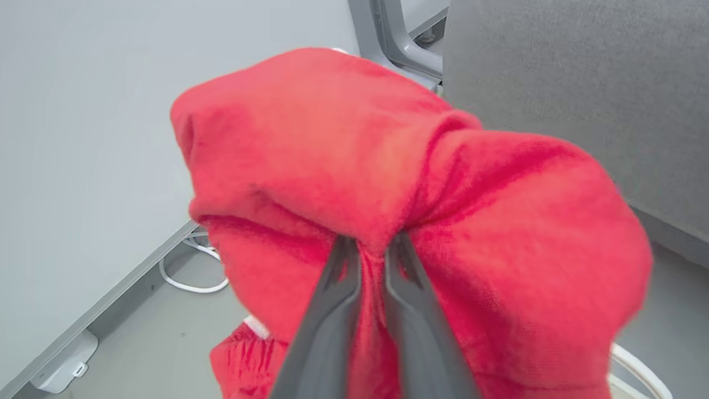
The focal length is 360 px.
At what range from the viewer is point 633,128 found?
0.31 m

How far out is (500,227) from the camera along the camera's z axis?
0.293 ft

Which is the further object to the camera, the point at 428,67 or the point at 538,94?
the point at 428,67

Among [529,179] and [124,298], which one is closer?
[529,179]

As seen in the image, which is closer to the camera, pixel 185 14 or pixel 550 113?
pixel 550 113

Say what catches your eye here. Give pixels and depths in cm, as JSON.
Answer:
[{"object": "clothing", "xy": [325, 150], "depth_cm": 9.7}]

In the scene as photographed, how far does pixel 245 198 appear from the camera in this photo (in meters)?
0.10

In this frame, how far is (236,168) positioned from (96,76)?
0.41 meters

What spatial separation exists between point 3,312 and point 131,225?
171mm

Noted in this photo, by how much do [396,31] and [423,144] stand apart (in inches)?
27.00

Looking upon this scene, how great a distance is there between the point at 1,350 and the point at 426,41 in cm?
89.4

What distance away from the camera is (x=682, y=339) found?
37.2 centimetres

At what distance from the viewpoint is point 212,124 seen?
0.11 meters

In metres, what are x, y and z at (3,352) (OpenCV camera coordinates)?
(-0.448, 0.196, 0.454)

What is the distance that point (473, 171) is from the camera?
3.70 inches

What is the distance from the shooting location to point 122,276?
0.53 m

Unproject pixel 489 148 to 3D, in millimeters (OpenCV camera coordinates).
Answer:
(37, -14, 93)

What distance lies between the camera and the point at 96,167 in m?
0.45
